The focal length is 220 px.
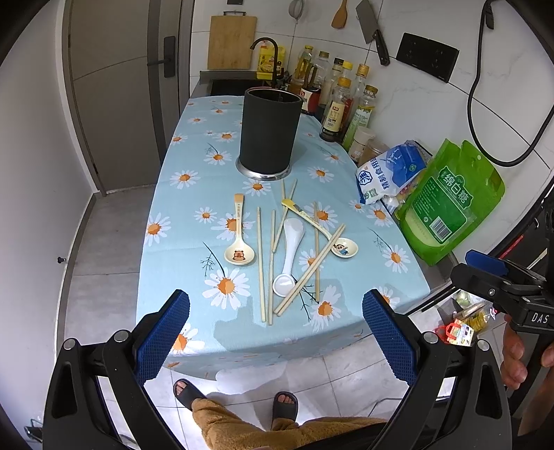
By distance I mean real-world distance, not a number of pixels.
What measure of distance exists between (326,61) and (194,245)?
28.74 inches

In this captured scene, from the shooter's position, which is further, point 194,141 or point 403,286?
point 194,141

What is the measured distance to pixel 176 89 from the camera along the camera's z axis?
1.05m

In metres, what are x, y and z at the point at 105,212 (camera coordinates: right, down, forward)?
(-1.380, -0.112, 1.340)

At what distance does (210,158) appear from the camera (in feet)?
1.49

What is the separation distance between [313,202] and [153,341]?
1.206ft

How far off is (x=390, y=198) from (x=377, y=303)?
394 millimetres

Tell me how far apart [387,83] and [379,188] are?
305 mm

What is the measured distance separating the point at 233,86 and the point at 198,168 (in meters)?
0.91

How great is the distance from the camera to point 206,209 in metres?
0.35

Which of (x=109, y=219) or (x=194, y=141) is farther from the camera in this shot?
(x=109, y=219)

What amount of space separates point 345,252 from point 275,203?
15.0 centimetres

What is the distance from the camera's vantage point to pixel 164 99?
1081 millimetres

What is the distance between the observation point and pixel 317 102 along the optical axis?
0.68m

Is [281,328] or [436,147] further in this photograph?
[436,147]

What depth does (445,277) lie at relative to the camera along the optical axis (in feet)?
1.08

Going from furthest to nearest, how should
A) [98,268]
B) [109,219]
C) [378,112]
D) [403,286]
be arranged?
[109,219] > [98,268] > [378,112] > [403,286]

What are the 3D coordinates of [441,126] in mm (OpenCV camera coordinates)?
(333, -205, 309)

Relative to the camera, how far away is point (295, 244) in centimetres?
31.3

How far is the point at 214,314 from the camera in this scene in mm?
244

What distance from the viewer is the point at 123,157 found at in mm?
1281

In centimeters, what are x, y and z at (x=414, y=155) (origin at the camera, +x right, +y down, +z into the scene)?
(28.0, -14.5, 36.2)

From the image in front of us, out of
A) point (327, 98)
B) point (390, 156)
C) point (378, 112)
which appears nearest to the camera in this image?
point (390, 156)
